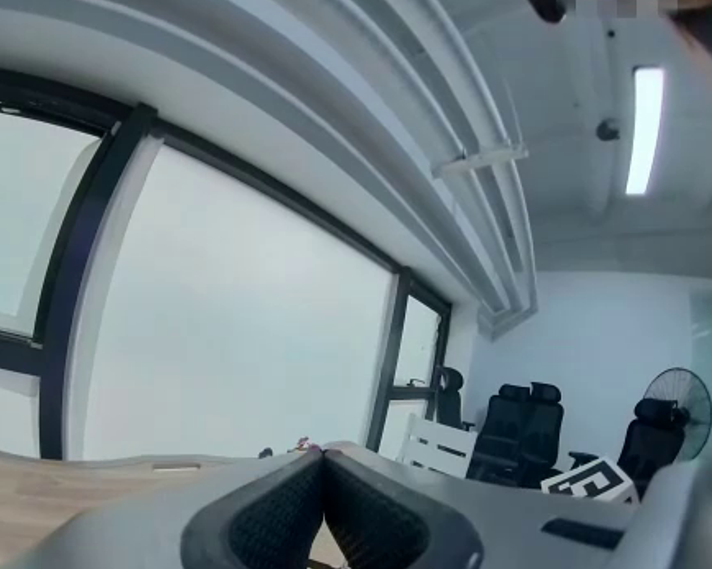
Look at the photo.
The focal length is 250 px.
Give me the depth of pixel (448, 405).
1.413 meters

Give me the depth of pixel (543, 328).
2.581 meters

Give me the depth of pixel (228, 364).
0.884 meters

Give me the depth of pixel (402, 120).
0.925 meters

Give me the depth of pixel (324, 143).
0.908 meters

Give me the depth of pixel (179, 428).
0.690 meters

